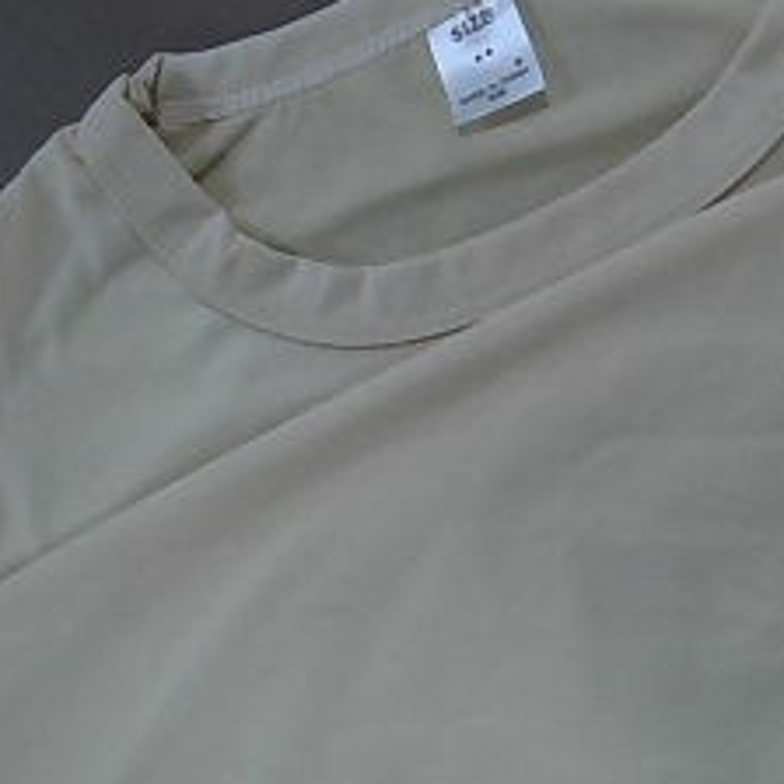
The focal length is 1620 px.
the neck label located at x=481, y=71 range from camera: 34.3 cm
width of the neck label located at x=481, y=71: 2.1 cm
